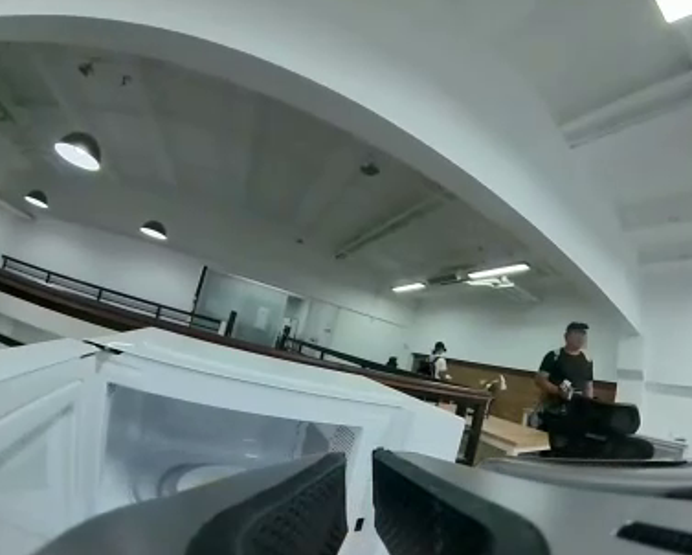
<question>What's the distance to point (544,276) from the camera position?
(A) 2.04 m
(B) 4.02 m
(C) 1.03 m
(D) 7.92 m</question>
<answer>(B)</answer>
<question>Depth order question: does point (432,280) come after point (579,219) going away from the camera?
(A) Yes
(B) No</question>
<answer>(A)</answer>
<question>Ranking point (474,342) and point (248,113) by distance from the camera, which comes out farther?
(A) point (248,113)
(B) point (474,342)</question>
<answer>(B)</answer>
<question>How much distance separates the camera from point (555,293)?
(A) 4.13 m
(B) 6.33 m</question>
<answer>(A)</answer>
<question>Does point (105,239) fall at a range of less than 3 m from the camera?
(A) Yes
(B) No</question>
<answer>(B)</answer>
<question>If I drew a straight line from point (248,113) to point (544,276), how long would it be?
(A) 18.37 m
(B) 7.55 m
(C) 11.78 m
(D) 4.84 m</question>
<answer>(D)</answer>
